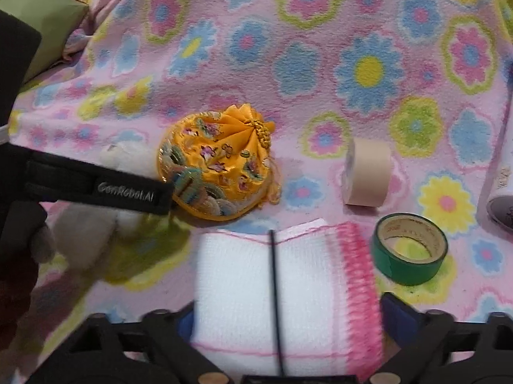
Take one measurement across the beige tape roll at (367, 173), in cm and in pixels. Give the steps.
True size ≈ 4.6 cm
Opposite edges: (363, 206), (371, 139)
Apparent size = √((371 - 363)² + (206 - 139)²) = 67 px
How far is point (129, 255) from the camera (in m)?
0.17
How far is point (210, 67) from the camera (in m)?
0.23
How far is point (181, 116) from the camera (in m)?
0.25
